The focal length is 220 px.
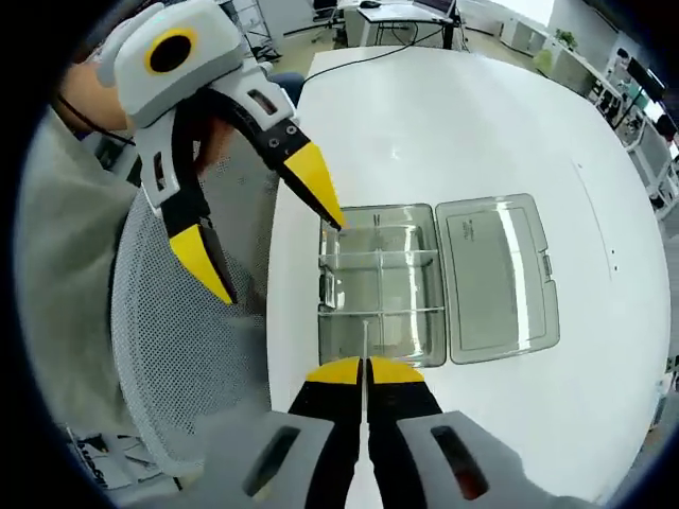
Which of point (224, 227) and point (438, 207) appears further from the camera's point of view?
point (224, 227)

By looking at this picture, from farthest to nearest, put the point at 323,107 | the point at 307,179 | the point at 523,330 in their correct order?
1. the point at 323,107
2. the point at 523,330
3. the point at 307,179

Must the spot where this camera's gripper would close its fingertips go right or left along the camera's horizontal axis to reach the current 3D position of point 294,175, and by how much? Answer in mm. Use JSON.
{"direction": "left", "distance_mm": 43}

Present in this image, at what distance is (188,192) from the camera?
0.300 ft

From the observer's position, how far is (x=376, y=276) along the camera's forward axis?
0.824ft

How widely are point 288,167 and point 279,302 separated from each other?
0.191 meters

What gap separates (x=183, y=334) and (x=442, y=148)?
1.417 feet

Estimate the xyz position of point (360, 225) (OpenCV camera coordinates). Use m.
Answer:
(0.004, -0.039, 0.261)

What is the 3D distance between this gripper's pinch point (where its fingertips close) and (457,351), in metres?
0.103

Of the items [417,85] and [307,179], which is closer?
[307,179]

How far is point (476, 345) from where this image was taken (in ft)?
0.585

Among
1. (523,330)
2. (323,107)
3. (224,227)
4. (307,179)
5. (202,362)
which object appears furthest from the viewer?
(323,107)

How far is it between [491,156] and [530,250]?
195 millimetres

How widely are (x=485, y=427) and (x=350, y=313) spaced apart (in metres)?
0.230

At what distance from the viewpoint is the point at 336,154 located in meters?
0.312

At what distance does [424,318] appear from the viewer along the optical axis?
23.2 cm

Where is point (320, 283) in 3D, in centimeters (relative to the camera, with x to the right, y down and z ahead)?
(-3.5, 2.4, 21.4)

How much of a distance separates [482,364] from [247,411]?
30.5 cm

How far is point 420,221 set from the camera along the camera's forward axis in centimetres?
24.3

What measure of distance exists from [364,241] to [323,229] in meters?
0.057

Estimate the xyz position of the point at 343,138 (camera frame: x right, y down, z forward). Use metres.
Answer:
(-0.022, -0.192, 0.322)

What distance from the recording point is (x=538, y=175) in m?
0.270

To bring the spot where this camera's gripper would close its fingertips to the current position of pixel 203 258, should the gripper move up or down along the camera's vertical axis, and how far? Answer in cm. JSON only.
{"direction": "up", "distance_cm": 5.5}

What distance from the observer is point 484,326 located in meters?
0.182

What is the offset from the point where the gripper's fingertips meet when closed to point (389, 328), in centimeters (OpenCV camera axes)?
(2.5, 2.0, 10.5)

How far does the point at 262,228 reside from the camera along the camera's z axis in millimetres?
299
